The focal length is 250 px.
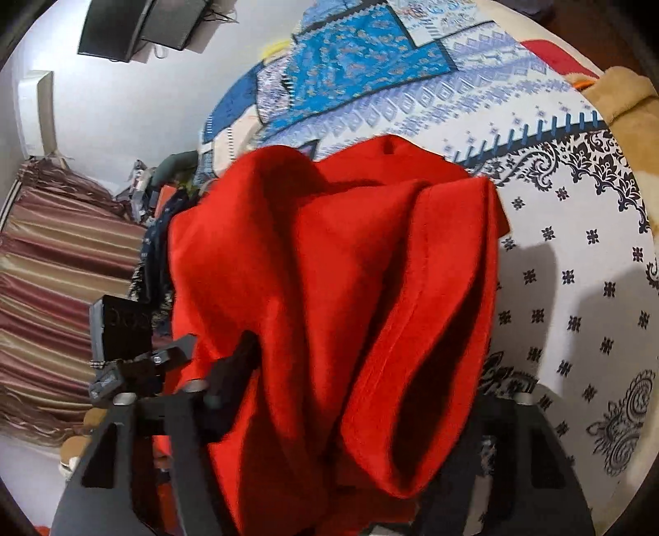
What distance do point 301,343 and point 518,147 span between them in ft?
0.43

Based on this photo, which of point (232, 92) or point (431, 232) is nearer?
point (431, 232)

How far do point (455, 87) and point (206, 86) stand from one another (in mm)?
1480

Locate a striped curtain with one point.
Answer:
[54,288]

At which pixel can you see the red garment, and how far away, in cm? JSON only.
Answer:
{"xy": [330, 267], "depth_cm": 7.7}

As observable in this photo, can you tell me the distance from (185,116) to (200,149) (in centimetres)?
104.0

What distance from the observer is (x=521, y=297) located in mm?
78

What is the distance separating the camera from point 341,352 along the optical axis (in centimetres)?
7.4

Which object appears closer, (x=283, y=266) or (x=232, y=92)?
(x=283, y=266)

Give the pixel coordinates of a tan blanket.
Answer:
(626, 94)

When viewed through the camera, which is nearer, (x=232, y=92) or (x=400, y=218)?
(x=400, y=218)

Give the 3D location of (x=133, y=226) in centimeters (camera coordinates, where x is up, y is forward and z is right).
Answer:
(34.1, 148.9, -140.8)

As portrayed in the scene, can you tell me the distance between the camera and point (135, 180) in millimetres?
1364

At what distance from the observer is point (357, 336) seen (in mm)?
75

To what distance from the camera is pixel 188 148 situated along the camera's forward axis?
1.43m

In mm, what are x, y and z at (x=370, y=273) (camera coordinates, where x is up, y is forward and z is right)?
(0, 74, 14)

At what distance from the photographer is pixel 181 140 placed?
1.36 metres

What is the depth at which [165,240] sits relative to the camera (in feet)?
1.14

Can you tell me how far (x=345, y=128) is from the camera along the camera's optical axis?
7.26 inches

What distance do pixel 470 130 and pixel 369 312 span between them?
0.12 meters
